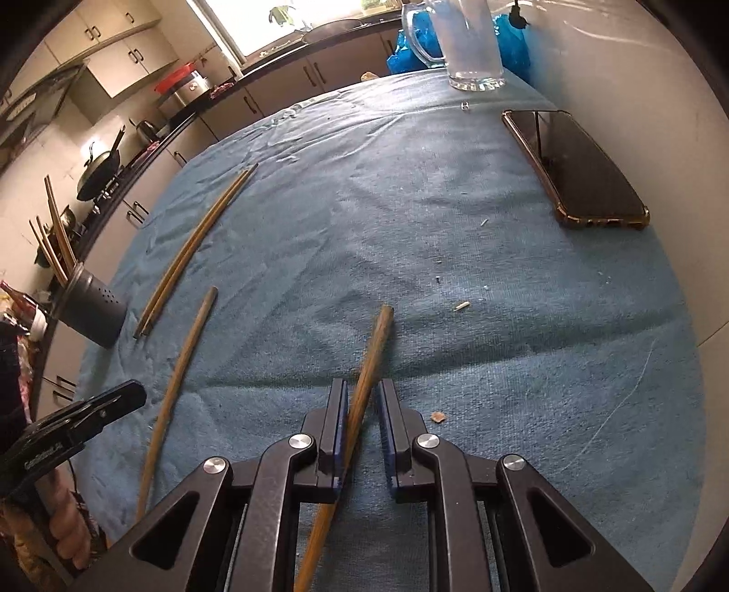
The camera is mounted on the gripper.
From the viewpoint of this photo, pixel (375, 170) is 0.214 m away.
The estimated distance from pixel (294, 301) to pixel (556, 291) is 0.153 m.
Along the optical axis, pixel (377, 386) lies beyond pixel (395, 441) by 0.037 m.
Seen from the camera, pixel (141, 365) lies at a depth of 0.209 m.
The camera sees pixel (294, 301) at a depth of 0.174 m.
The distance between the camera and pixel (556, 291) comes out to 0.118 m.
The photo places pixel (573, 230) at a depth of 0.128 m.
